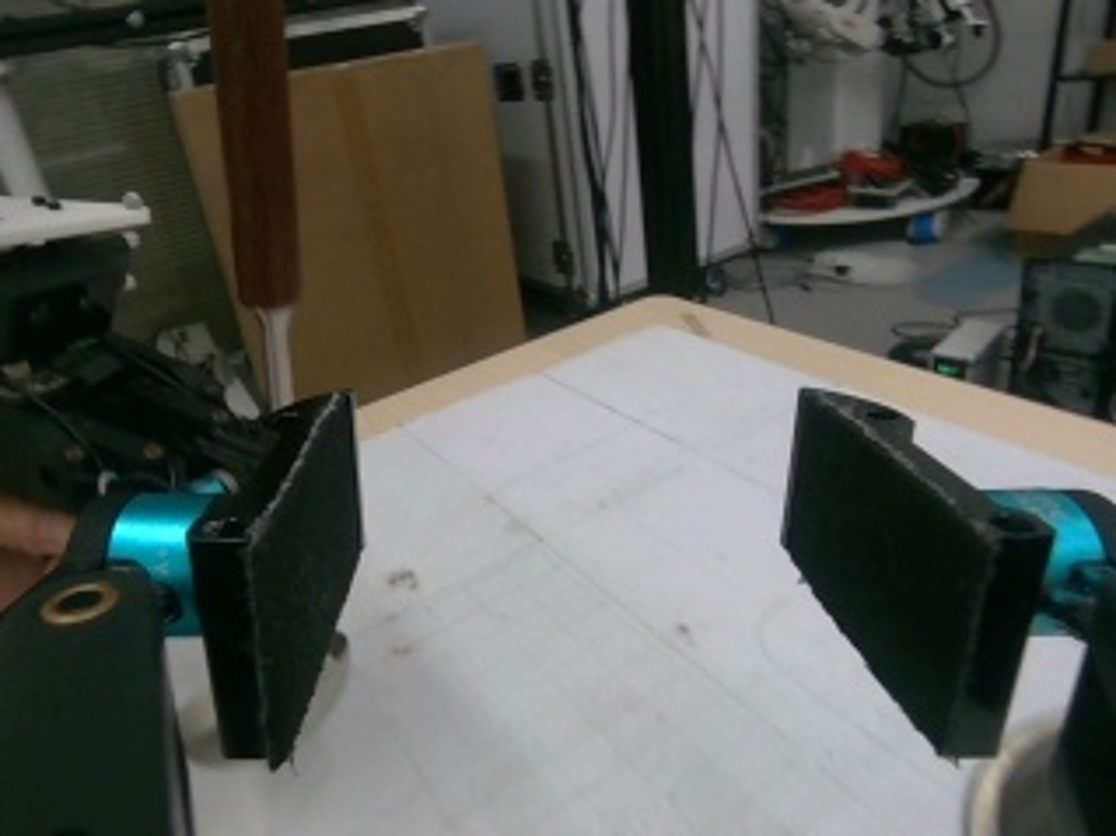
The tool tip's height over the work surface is 20.3 centimeters.
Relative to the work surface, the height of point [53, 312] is 20.8 centimeters.
